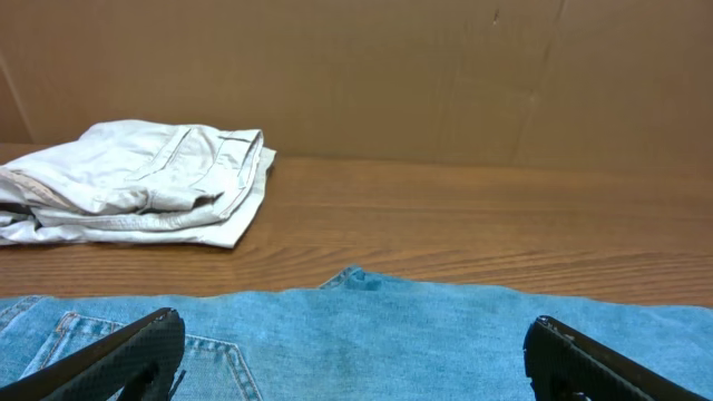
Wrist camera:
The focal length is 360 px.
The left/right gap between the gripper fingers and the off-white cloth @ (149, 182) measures twenty-four centimetres left.
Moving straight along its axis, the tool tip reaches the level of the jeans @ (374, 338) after fifteen centimetres.
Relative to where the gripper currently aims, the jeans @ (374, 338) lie one centimetre right and sixteen centimetres down.
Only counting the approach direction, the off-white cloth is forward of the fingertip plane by thirty-one centimetres.
